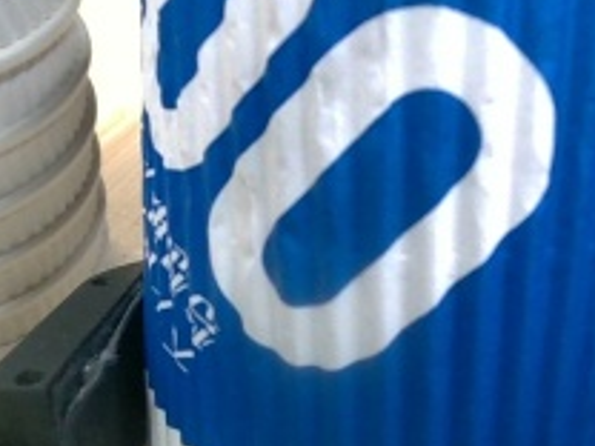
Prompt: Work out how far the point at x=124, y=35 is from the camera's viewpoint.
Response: 28.5 cm

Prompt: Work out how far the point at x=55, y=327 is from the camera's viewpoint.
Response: 7.6 cm

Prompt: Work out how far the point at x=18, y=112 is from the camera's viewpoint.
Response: 11.6 cm

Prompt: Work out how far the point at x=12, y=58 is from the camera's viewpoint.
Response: 10.8 cm

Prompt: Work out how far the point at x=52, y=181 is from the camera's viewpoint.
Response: 13.2 cm

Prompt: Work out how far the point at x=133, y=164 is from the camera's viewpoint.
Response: 22.9 cm

